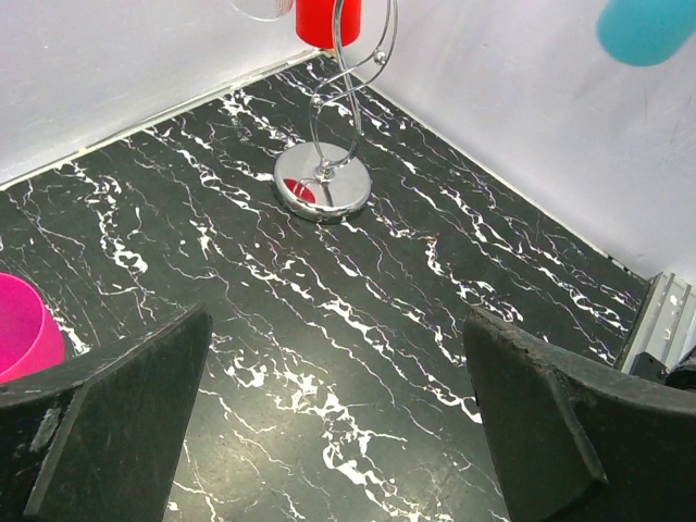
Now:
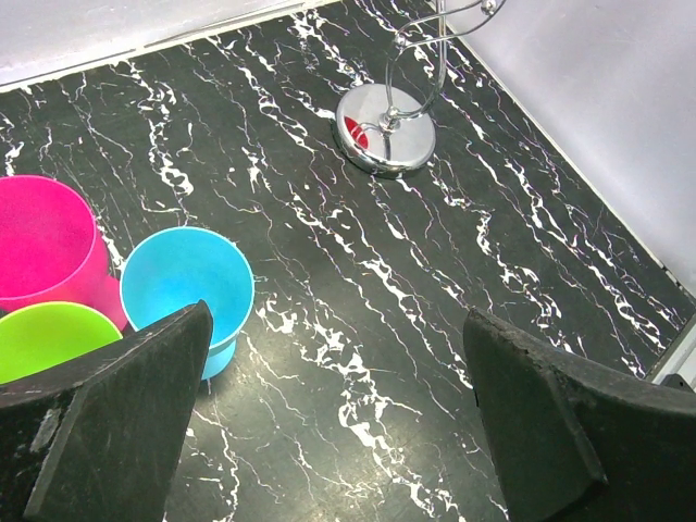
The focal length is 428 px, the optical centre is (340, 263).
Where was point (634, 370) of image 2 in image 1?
[604, 356]
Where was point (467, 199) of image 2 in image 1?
[411, 229]
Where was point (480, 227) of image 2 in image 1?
[428, 252]
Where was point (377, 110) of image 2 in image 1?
[311, 164]
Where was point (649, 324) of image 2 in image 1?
[608, 311]
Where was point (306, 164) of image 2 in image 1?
[253, 225]
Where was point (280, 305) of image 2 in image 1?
[247, 360]
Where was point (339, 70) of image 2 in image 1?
[272, 136]
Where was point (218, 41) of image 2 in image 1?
[154, 131]
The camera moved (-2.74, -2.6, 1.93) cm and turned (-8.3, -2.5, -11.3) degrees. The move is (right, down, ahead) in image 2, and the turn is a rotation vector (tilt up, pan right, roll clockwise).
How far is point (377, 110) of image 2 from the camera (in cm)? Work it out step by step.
Match in image 1: (311, 164)
Lens distortion: small
With the camera's turn undone = (311, 164) rotated by (8.3, 2.5, 11.3) degrees = (356, 94)
Disparity in x = 356 - 377 = -21 px
Pixels from centre = 356 - 340 = 16 px
Depth = (focal length * move right - pixels from centre * move ahead) / disparity = (428 * (-2.74) - 16 * 1.93) / (-21) = (-1172.72 - 30.88) / (-21) = -1203.6 / (-21) = 57.3 cm
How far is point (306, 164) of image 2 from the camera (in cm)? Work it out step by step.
Match in image 1: (253, 225)
Lens distortion: small
With the camera's turn undone = (253, 225) rotated by (8.3, 2.5, 11.3) degrees = (286, 147)
Disparity in x = 286 - 306 = -20 px
Pixels from centre = 286 - 340 = -54 px
Depth = (focal length * move right - pixels from centre * move ahead) / disparity = (428 * (-2.74) - (-54) * 1.93) / (-20) = (-1172.72 - (-104.22)) / (-20) = -1068.5 / (-20) = 53.4 cm
